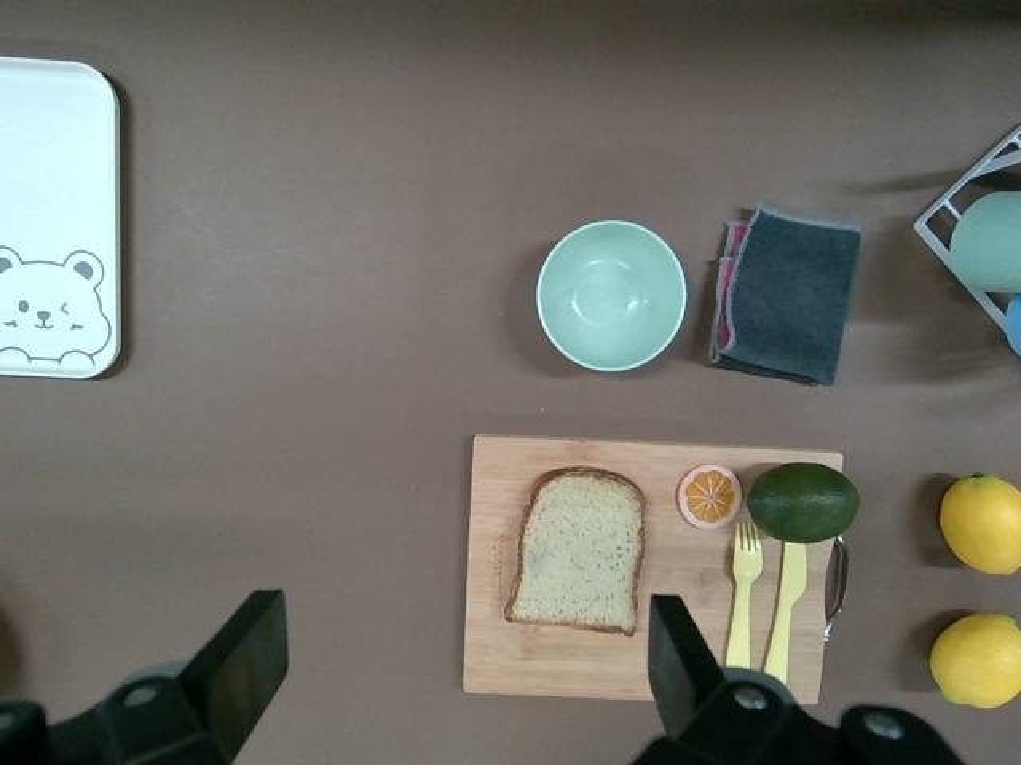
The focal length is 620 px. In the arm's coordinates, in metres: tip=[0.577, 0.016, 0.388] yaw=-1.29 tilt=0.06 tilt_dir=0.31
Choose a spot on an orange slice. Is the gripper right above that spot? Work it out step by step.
Orange slice: pixel (710, 486)
Spot straight below the gripper: (499, 427)
Gap right in the picture: about 0.186 m
Gap up in the picture: about -0.052 m
Picture right, in the arm's axes = (cos(yaw), sin(yaw)) = (cos(-1.29), sin(-1.29)) = (0.277, -0.961)
Picture up, in the arm's axes = (-sin(yaw), cos(yaw)) = (0.961, 0.277)
Move = gap right * picture right + gap up * picture up = 0.186 * (0.277, -0.961) + (-0.052) * (0.961, 0.277) = (0.002, -0.193) m
Goal = tip + move = (0.577, 0.016) + (0.002, -0.193) = (0.579, -0.177) m
Distance to move = sqrt(0.002^2 + (-0.193)^2) = 0.193 m
Lined up (within 0.02 m)? 0.193 >= 0.02, so no
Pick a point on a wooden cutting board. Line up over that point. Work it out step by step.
Wooden cutting board: pixel (522, 660)
Spot straight below the gripper: (499, 427)
Gap right in the picture: about 0.020 m
Gap up in the picture: about -0.213 m
Picture right, in the arm's axes = (cos(yaw), sin(yaw)) = (cos(-1.29), sin(-1.29)) = (0.277, -0.961)
Picture up, in the arm's axes = (-sin(yaw), cos(yaw)) = (0.961, 0.277)
Move = gap right * picture right + gap up * picture up = 0.020 * (0.277, -0.961) + (-0.213) * (0.961, 0.277) = (-0.199, -0.078) m
Goal = tip + move = (0.577, 0.016) + (-0.199, -0.078) = (0.378, -0.062) m
Distance to move = sqrt((-0.199)^2 + (-0.078)^2) = 0.214 m
Already lined up (within 0.02 m)? 0.214 >= 0.02, so no
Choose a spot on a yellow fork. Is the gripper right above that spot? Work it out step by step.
Yellow fork: pixel (745, 537)
Spot straight below the gripper: (499, 427)
Gap right in the picture: about 0.217 m
Gap up in the picture: about -0.098 m
Picture right, in the arm's axes = (cos(yaw), sin(yaw)) = (cos(-1.29), sin(-1.29)) = (0.277, -0.961)
Picture up, in the arm's axes = (-sin(yaw), cos(yaw)) = (0.961, 0.277)
Move = gap right * picture right + gap up * picture up = 0.217 * (0.277, -0.961) + (-0.098) * (0.961, 0.277) = (-0.034, -0.236) m
Goal = tip + move = (0.577, 0.016) + (-0.034, -0.236) = (0.543, -0.220) m
Distance to move = sqrt((-0.034)^2 + (-0.236)^2) = 0.238 m
Lined up (within 0.02 m)? 0.238 >= 0.02, so no
